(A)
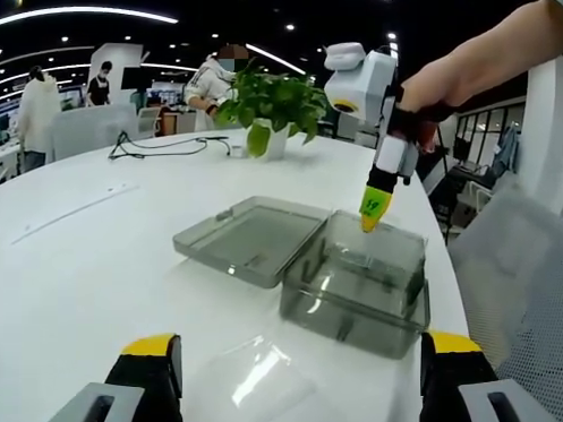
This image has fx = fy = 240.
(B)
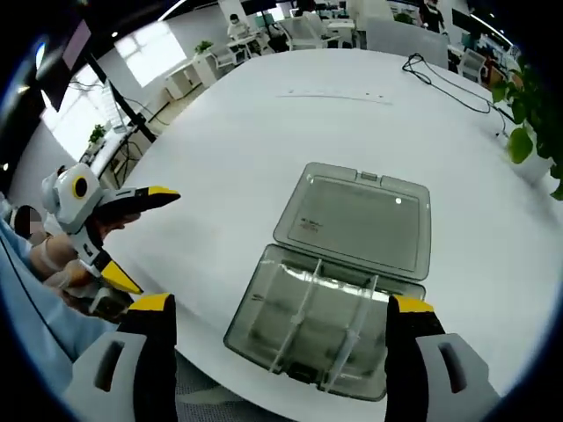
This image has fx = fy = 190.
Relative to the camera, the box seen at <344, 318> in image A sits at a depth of 154 mm.
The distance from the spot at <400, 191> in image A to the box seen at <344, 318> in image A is 602 mm.
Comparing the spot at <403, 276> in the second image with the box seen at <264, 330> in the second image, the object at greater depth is the box seen at <264, 330> in the second image.
